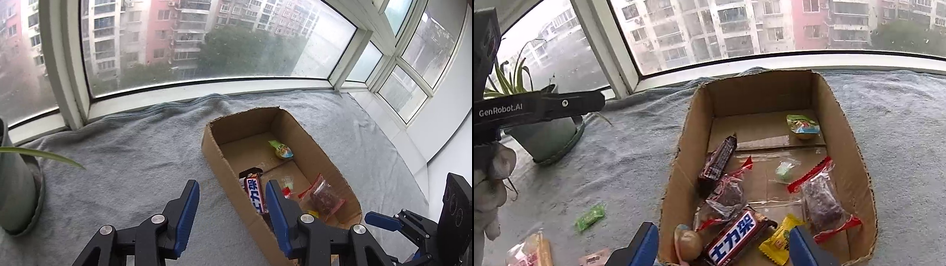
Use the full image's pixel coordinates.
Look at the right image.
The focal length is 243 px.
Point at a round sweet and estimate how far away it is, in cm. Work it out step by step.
Location: (687, 243)
Opposite edges: (674, 244), (703, 241)
Size in pixels = √((703 − 674)² + (244 − 241)²) = 29 px
Real size ≈ 2.6 cm
Distance = focal length × real size ÷ size in pixels = 243 × 2.6 ÷ 29 = 21.8 cm
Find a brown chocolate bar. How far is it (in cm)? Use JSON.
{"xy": [738, 237], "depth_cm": 20.6}
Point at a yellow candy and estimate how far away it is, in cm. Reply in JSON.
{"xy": [778, 239], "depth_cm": 20.4}
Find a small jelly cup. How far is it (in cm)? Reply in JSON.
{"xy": [801, 125], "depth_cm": 27.8}
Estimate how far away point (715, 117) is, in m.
0.36
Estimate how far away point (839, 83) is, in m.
0.37
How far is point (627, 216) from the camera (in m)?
0.28
